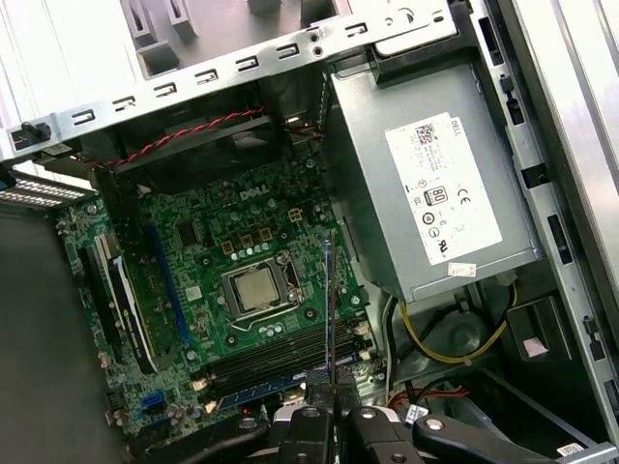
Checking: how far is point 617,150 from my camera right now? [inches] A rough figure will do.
8 inches

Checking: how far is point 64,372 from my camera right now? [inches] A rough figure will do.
12 inches

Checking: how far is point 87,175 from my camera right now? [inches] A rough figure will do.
11 inches

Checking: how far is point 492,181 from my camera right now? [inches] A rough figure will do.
8 inches

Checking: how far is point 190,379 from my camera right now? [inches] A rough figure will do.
13 inches

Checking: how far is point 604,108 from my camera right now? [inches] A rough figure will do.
8 inches

